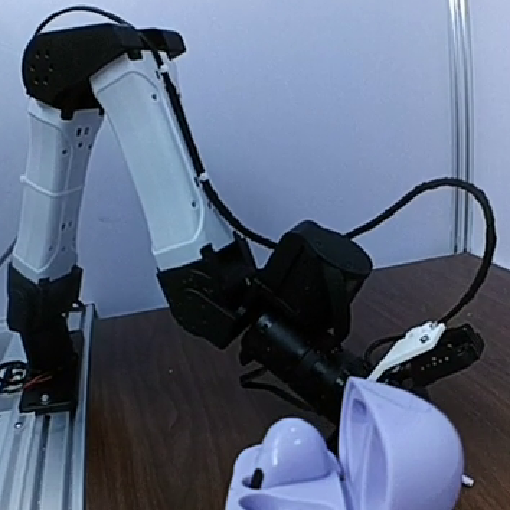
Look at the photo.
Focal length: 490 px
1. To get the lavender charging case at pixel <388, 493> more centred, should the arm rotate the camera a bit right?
yes
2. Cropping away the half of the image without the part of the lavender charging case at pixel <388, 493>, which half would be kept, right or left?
right
